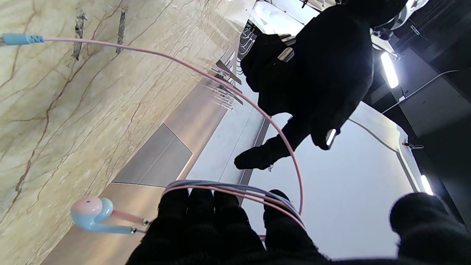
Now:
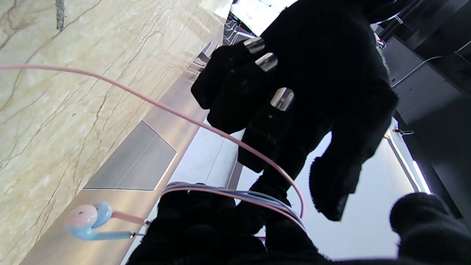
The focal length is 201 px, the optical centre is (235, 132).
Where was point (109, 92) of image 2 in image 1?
[143, 100]
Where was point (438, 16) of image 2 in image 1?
[456, 29]
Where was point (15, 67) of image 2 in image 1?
[85, 84]
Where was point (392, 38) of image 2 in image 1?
[407, 50]
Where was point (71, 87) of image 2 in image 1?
[117, 97]
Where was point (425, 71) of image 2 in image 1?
[440, 84]
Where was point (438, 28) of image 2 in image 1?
[455, 42]
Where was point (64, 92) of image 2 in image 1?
[112, 101]
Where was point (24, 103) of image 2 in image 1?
[85, 111]
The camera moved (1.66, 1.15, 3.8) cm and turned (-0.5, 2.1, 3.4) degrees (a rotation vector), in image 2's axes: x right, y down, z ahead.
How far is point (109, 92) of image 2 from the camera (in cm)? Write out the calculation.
In image 1: (143, 100)
Lens distortion: small
Without the rotation = (143, 100) rotated by (0.5, -2.1, -3.4) degrees = (132, 103)
Shift in x = 132 − 109 = 23 px
Pixels from centre = 132 − 235 = -103 px
Depth = (focal length × move right − pixels from centre × move ahead) ÷ shift = (201 × 1.66 − (-103) × 3.8) ÷ 23 = (333.66 − (-391.4)) ÷ 23 = 725.06 ÷ 23 = 31.5 cm
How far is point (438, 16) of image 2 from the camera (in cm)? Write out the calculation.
In image 1: (456, 29)
Lens distortion: too large to triangulate
Depth by eye ≈ 296.1 cm
